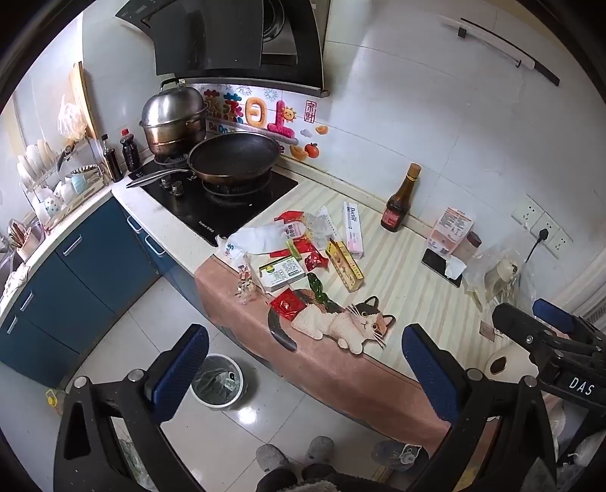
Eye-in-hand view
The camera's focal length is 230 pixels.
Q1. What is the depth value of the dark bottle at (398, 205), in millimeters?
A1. 651

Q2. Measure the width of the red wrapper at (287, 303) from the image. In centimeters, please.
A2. 5.9

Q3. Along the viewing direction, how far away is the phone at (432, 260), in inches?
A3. 26.2

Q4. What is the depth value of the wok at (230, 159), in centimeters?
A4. 74.3

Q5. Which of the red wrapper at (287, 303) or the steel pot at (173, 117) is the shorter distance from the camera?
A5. red wrapper

